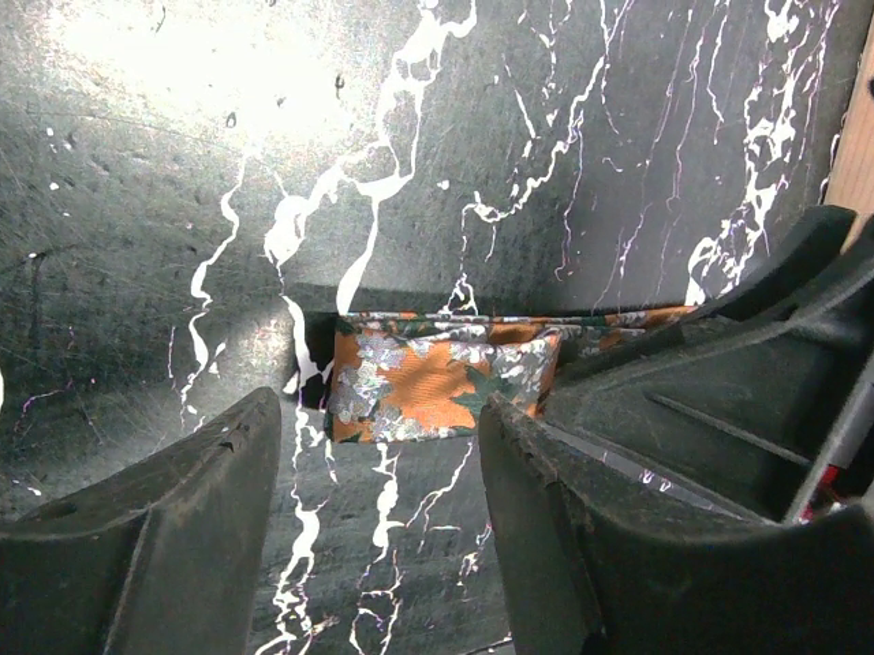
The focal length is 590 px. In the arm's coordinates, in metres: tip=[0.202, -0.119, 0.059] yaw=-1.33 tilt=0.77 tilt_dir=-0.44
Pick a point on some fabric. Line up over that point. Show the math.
Fabric: pixel (424, 367)
Where the gripper would land: (300, 349)
Offset right in the image: about 0.026 m
Offset up in the image: about 0.000 m
Image right, in the arm's axes = (cos(yaw), sin(yaw)) = (cos(-1.33), sin(-1.33)) = (0.238, -0.971)
Image up, in the arm's axes = (-sin(yaw), cos(yaw)) = (0.971, 0.238)
Move = offset right * image right + offset up * image up = 0.026 * (0.238, -0.971) + 0.000 * (0.971, 0.238) = (0.006, -0.025) m
Target = tip + move = (0.202, -0.119) + (0.006, -0.025) = (0.208, -0.144) m
Distance to move = sqrt(0.006^2 + (-0.025)^2) = 0.026 m
Already lined up (within 0.02 m)? 0.026 >= 0.02, so no
